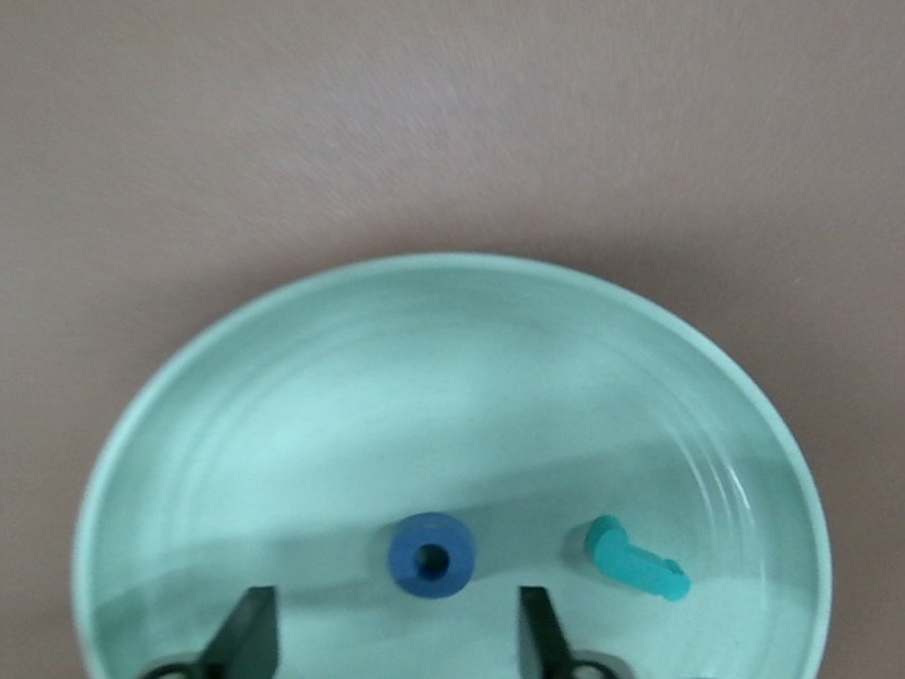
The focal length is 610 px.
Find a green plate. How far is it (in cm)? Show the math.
Position in the image: (211, 409)
Endpoints: (82, 504), (819, 504)
Size in pixels = 819 - 82 = 737 px
Actual size ~ 18.2 cm
Depth = focal length * actual size / size in pixels = 610 * 18.2 / 737 = 15.1 cm
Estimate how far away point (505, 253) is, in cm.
16.2
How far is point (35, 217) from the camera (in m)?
0.160
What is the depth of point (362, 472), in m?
0.174
